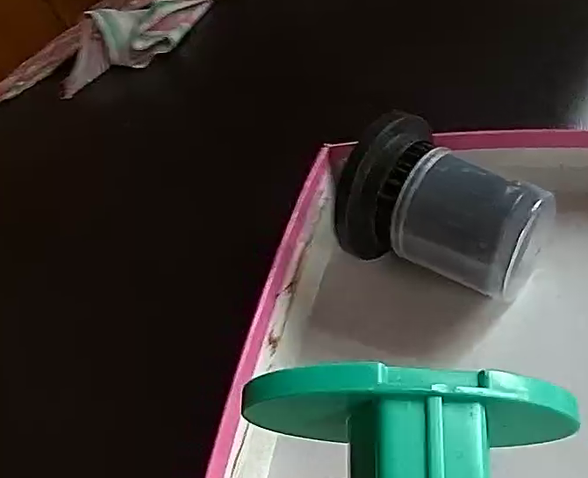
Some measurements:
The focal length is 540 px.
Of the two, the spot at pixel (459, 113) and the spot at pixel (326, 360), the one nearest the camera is the spot at pixel (326, 360).
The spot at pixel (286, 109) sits 0.33m from the camera.
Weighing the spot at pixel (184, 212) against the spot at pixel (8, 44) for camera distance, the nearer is the spot at pixel (184, 212).
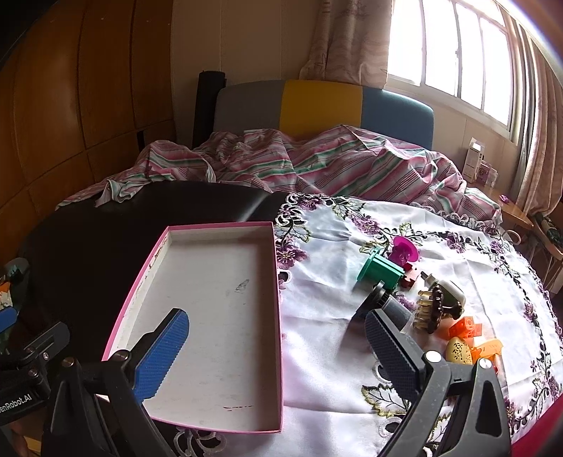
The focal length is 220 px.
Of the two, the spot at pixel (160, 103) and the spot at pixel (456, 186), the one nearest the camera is the spot at pixel (456, 186).
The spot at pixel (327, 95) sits 0.86m from the camera.
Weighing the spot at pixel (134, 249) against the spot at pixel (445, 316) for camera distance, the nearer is the spot at pixel (445, 316).
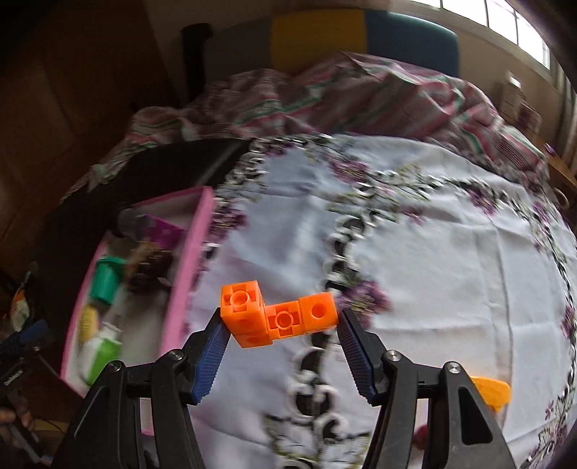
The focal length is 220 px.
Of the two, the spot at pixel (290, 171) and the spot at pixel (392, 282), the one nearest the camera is the spot at pixel (392, 282).
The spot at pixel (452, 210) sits 0.24m from the camera.
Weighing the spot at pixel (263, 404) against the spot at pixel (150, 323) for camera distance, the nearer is the spot at pixel (263, 404).
